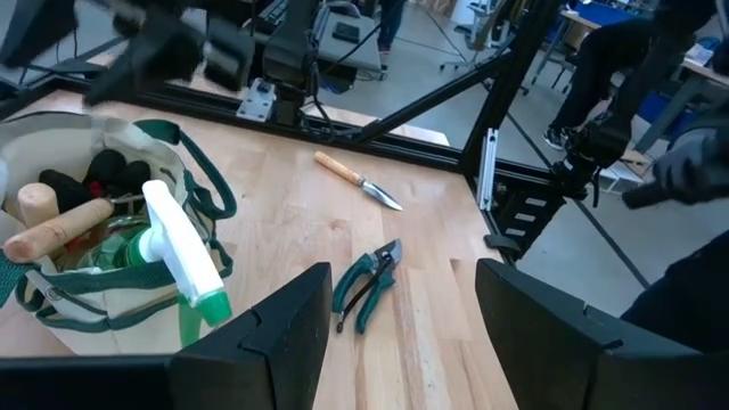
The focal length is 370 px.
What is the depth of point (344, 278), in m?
0.407
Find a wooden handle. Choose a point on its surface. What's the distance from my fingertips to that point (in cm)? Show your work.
Where the fingertips would meet: at (401, 273), depth ≈ 11.0 cm
Wooden handle: at (49, 235), depth ≈ 20.1 cm
Ahead = object depth − fingertip depth = 20.1 − 11.0 = 9.1 cm
Right of the fingertips ≈ -18.5 cm
Down from the fingertips ≈ -0.5 cm
Distance = √(ahead² + right² + down²) = √(9.1² + (-18.5)² + (-0.5)²) = 20.6 cm
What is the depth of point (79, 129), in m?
0.309
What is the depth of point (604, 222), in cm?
263.1
